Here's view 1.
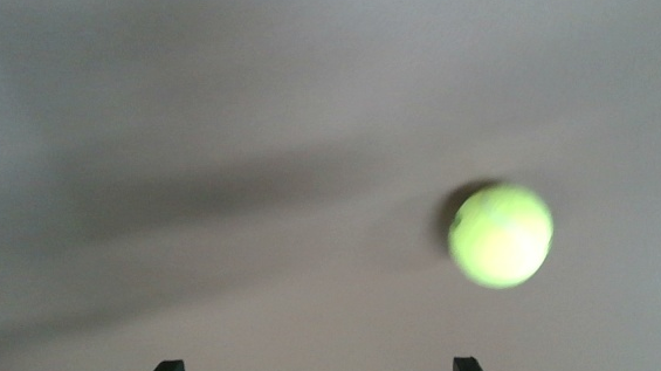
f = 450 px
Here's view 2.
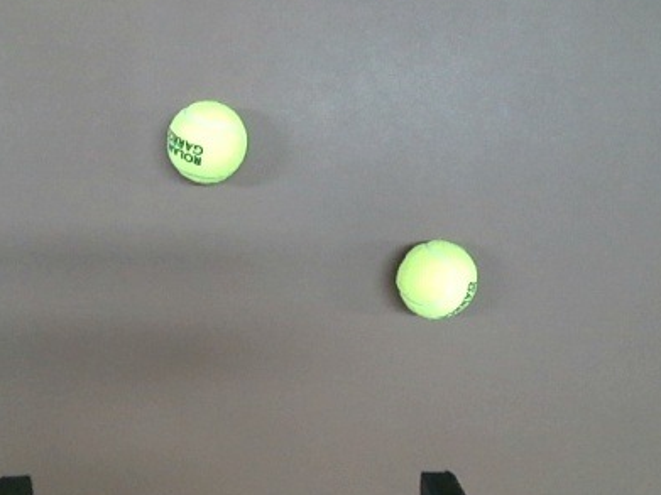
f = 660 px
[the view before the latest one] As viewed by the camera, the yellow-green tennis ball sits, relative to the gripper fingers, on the right.
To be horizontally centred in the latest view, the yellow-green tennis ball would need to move right.
